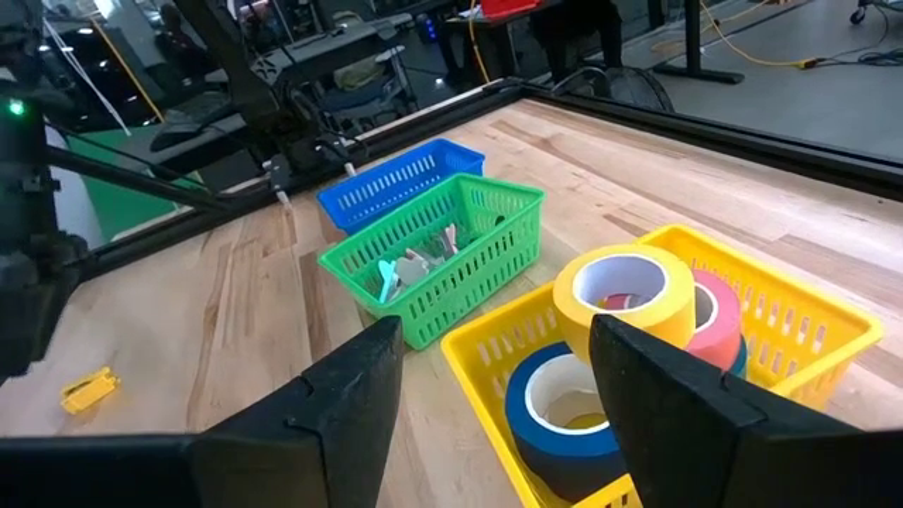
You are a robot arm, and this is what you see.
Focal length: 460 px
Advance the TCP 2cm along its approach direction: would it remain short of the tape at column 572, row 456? yes
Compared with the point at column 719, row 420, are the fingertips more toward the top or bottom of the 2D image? The fingertips are nearer the top of the 2D image than the point at column 719, row 420.
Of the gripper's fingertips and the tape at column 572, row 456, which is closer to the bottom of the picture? The tape at column 572, row 456 is closer to the bottom edge than the gripper's fingertips.
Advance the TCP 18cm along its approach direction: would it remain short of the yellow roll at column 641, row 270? no
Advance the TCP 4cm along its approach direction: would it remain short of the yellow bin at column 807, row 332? yes
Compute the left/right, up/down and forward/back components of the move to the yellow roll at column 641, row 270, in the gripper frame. It's 7.5cm right, 2.7cm down and 10.5cm forward in the gripper's frame.
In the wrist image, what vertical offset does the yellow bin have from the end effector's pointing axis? Around 4.6cm down, I think.
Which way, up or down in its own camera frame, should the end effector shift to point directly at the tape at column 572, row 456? In the picture, down.
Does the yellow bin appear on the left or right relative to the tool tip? I'd say right.
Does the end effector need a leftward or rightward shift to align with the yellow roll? Right, I think.
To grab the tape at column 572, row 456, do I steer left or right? I'm going with right.
